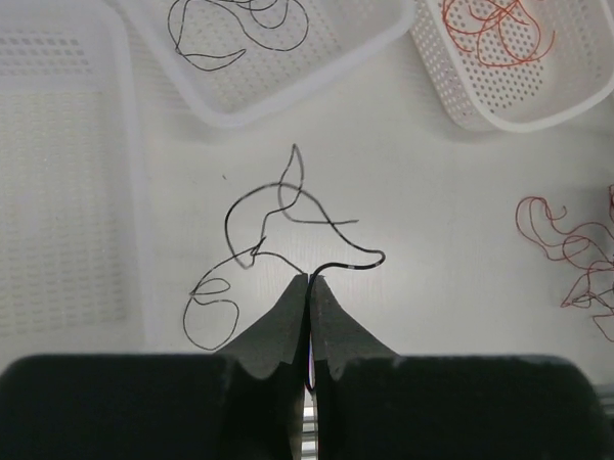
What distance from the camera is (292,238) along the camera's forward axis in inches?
19.03

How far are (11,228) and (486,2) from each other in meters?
0.661

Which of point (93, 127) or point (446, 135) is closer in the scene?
point (93, 127)

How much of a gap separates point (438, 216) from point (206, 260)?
30.0 cm

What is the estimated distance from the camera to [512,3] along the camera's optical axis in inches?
22.36

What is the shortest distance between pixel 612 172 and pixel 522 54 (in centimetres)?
22.3

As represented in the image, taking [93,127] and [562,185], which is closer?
[93,127]

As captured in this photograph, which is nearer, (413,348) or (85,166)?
(85,166)

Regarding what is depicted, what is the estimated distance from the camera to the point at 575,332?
0.558 metres

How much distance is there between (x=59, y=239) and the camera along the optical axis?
0.427 meters

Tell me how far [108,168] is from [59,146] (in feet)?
0.179

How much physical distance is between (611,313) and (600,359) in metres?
0.069

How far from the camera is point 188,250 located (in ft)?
1.503

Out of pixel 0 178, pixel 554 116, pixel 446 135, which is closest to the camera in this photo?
pixel 0 178

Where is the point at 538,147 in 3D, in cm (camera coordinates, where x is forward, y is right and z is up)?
(56.5, 33.1, 11.8)

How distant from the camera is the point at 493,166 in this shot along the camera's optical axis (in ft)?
1.797

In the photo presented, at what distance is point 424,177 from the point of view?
525mm

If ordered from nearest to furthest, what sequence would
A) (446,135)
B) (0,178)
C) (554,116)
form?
(0,178), (554,116), (446,135)

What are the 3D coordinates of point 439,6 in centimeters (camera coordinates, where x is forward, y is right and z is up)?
(54.6, 18.2, 30.6)

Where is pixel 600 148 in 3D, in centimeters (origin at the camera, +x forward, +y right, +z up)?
(58.8, 43.8, 12.1)

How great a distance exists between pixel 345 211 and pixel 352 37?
217 millimetres

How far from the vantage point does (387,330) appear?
50.1cm

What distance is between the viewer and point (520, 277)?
545 mm
